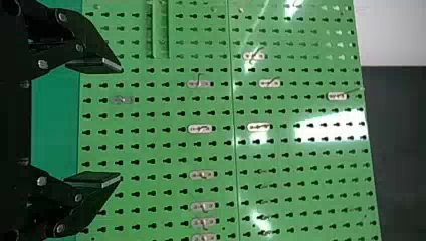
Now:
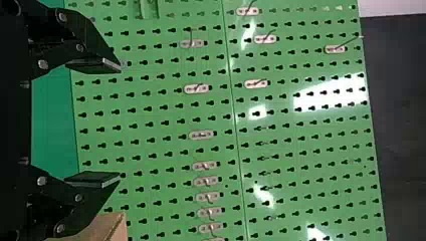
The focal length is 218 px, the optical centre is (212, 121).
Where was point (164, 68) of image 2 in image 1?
[170, 106]
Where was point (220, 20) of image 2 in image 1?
[227, 63]
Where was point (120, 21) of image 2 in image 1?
[131, 59]
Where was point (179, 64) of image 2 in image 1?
[185, 103]
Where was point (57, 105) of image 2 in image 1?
[63, 137]
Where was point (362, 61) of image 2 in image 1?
[362, 110]
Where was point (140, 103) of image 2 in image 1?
[144, 140]
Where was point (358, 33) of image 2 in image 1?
[359, 83]
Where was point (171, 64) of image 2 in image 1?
[177, 103]
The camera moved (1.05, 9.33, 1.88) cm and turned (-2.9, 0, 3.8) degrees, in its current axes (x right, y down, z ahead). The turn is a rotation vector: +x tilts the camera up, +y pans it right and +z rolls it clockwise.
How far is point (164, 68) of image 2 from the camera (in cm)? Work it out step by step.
Same point in image 1: (170, 106)
Lens distortion: small
Corrected for the turn = (170, 106) rotated by (2.9, 0, -3.8) degrees = (169, 98)
Parallax in y = 98 - 68 = 30 px
Pixels from centre = 98 - 121 = -23 px
Depth = (focal length * move down - pixels from centre * move ahead) / parallax = (218 * 9.33 - (-23) * 1.88) / 30 = (2033.94 - (-43.24)) / 30 = 2077.18 / 30 = 69.2 cm
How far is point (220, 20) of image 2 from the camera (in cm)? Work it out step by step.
Same point in image 1: (227, 63)
Lens distortion: small
Corrected for the turn = (227, 63) rotated by (2.9, 0, -3.8) degrees = (223, 50)
Parallax in y = 50 - 20 = 30 px
Pixels from centre = 50 - 121 = -71 px
Depth = (focal length * move down - pixels from centre * move ahead) / parallax = (218 * 9.33 - (-71) * 1.88) / 30 = (2033.94 - (-133.48)) / 30 = 2167.42 / 30 = 72.2 cm
